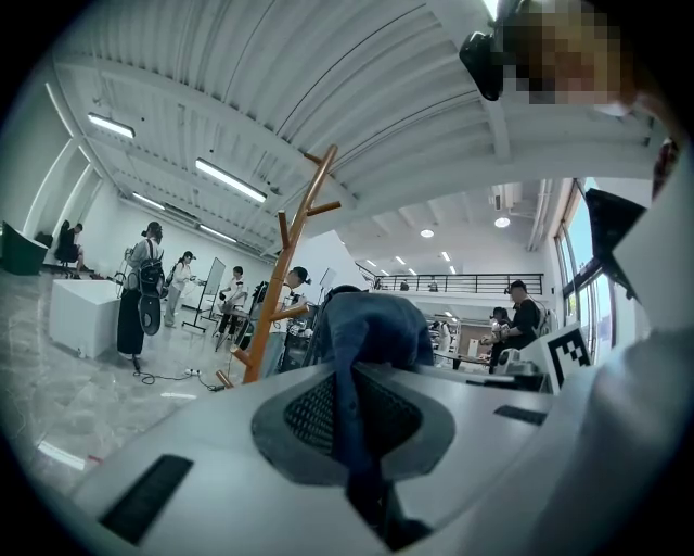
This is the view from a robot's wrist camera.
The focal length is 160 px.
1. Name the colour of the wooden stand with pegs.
The wooden stand is orange-brown.
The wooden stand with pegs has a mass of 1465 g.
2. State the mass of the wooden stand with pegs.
The wooden stand has a mass of 1465 g.
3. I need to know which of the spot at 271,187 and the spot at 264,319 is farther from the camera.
The spot at 271,187.
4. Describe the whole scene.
This is a fisheye view of a bright, busy indoor space with a ribbed white ceiling and a shiny tiled floor. Several people are standing or working around the room, and someone in dark blue is bending over near a pale surface in the foreground. A wooden stand with pegs rises near the middle, and there are tall windows on the right.
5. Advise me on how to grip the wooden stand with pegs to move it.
Hold its main pole firmly, keeping it upright.
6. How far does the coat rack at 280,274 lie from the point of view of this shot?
0.4 m.
